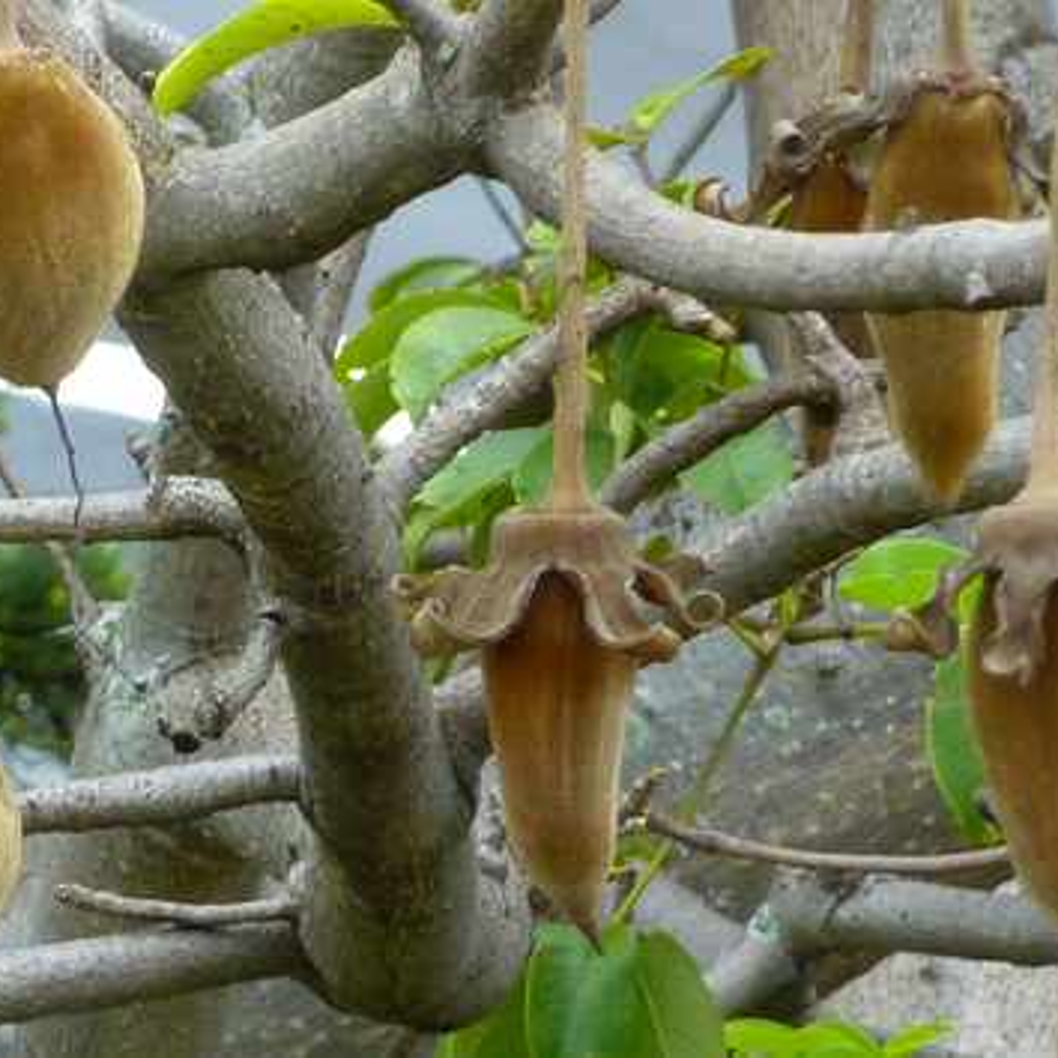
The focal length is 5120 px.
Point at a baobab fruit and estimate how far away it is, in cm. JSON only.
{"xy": [936, 339], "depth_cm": 143.1}
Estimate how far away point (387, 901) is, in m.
1.931
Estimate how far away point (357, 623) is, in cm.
173.1
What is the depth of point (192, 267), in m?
1.477
